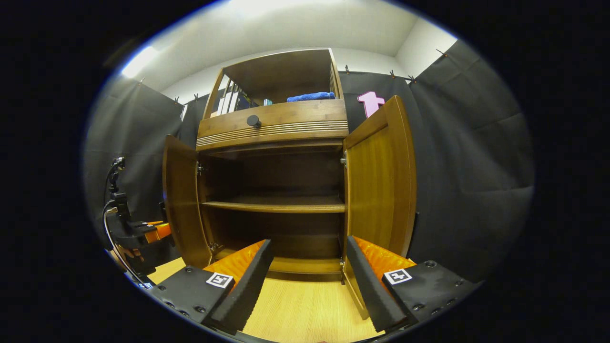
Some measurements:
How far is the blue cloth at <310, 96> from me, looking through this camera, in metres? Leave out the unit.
0.489
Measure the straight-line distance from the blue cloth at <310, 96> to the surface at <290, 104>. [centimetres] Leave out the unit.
9.1
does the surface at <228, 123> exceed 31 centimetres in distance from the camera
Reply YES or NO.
YES
